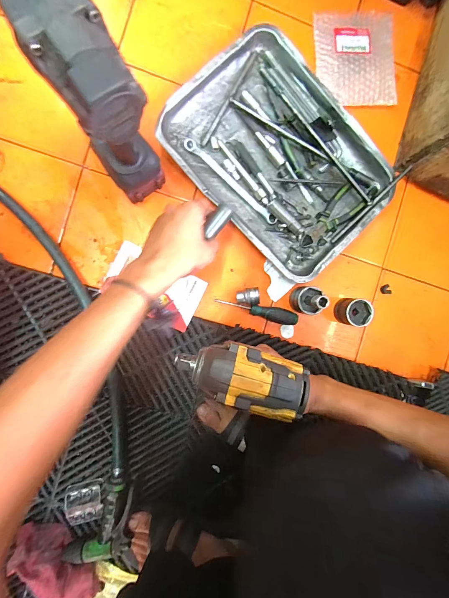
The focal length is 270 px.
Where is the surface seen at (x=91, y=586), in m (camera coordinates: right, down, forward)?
(-0.229, 0.494, 0.465)

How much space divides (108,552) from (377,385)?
55.9 centimetres

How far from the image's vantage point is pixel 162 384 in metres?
0.511

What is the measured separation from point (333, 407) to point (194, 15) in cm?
68.8

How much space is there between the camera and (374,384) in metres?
0.517

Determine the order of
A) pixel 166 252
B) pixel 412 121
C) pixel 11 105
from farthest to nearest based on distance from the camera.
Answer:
pixel 412 121 > pixel 11 105 > pixel 166 252

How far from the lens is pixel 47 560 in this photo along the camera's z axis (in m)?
0.455

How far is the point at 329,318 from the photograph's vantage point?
0.543 meters

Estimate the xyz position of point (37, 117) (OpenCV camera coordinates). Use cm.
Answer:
(-32.0, -31.2, 46.4)

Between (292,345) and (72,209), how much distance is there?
46.9 centimetres

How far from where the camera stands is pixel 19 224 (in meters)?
0.470

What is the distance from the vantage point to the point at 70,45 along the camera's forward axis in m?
0.216

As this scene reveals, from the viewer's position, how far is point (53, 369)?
0.208 metres

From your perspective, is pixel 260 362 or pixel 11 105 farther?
pixel 11 105

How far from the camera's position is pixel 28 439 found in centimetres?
18.4

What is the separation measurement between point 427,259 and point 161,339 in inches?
24.92

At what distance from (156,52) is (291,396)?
610 mm

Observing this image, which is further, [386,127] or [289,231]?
[386,127]

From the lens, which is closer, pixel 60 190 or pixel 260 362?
pixel 260 362

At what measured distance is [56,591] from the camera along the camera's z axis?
444mm

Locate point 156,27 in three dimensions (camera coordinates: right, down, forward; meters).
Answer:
(-0.120, -0.484, 0.482)

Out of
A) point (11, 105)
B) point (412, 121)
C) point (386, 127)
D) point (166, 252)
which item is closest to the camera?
point (166, 252)

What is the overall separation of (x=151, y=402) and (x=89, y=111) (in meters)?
0.449
